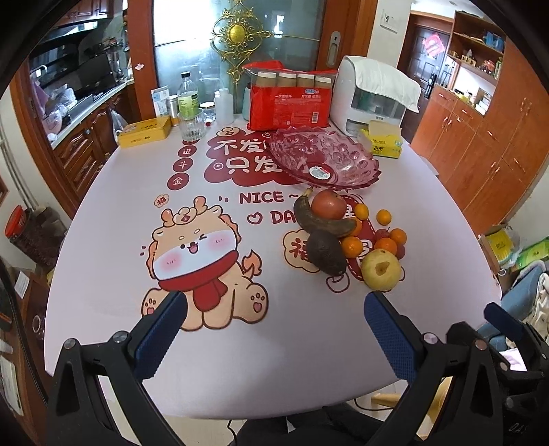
**Which one's nearer, the red apple at (x=328, y=204) or the dark avocado at (x=325, y=252)?
A) the dark avocado B) the red apple**
A

**Hey, which is nearer the camera, the white table at (x=113, y=240) or the white appliance at (x=370, y=95)?
A) the white appliance B) the white table**
B

**The yellow tissue box at (x=384, y=138) farther than the browned banana at (x=322, y=221) by?
A) 40.7 cm B) 21.3 cm**
B

**Checking: how far is pixel (x=242, y=278) from my camera right now?
A) 22.4 cm B) 15.1 cm C) 33.2 cm**
C

**the depth at pixel (x=195, y=190)?
A) 28.1 cm B) 44.1 cm**
B

**nearer the camera? pixel (x=417, y=245) or the yellow pear at (x=381, y=269)
A) the yellow pear at (x=381, y=269) B) pixel (x=417, y=245)**
A

